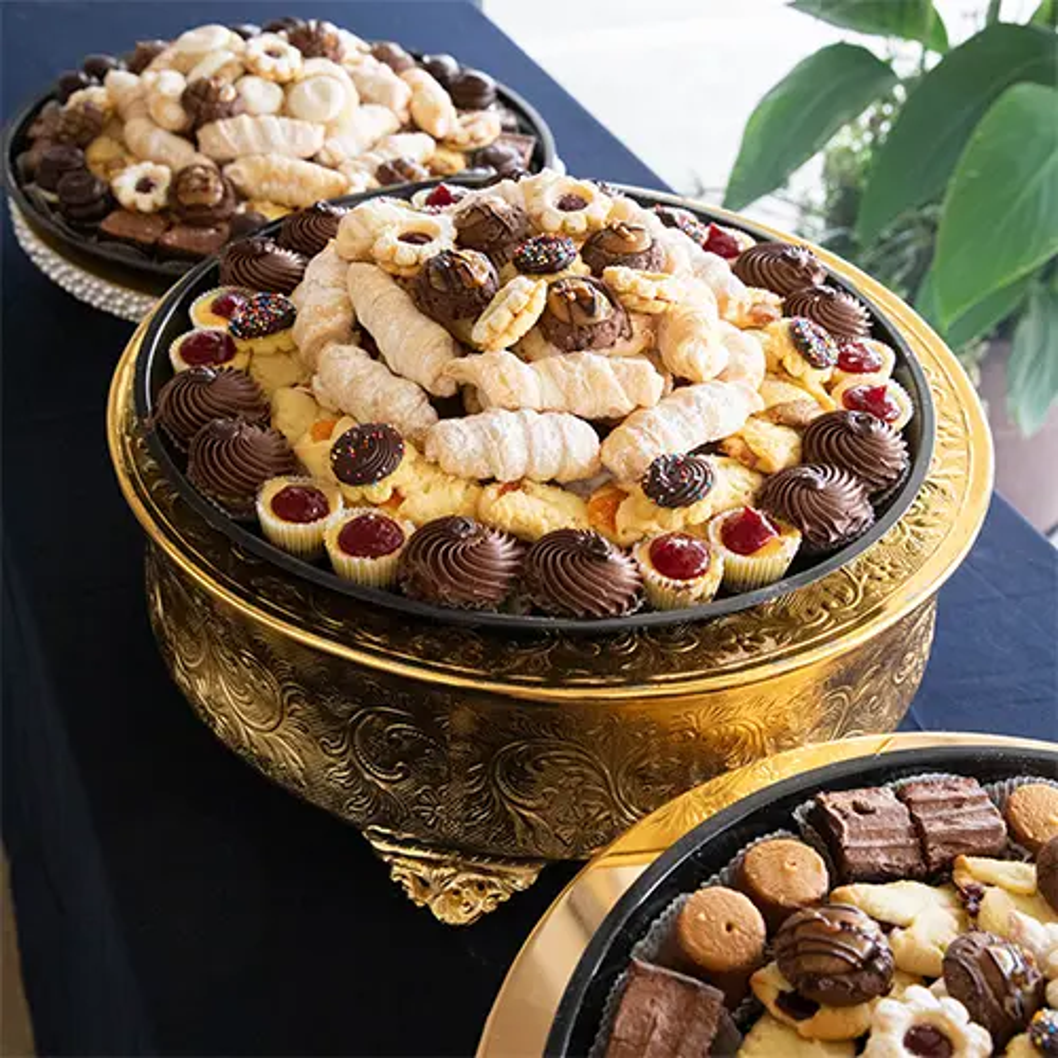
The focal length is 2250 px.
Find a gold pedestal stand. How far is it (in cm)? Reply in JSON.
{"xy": [540, 703], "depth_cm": 101.1}
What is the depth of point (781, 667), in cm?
102.6
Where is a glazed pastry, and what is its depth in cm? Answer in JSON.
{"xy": [561, 384], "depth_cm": 110.1}
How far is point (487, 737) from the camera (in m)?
1.032
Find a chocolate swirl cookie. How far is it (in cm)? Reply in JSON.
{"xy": [460, 563], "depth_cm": 103.9}
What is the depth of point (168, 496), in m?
1.118
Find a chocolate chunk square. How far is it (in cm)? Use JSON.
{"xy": [868, 834], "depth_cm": 94.7}
